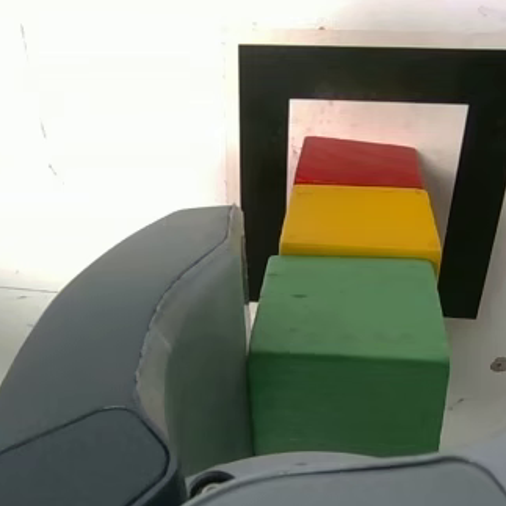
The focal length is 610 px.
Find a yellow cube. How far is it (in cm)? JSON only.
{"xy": [353, 221], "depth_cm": 16.5}
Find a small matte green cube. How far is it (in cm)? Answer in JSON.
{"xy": [359, 365], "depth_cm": 11.9}
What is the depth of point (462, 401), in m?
0.275
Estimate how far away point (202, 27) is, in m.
0.210
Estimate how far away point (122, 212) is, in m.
0.254
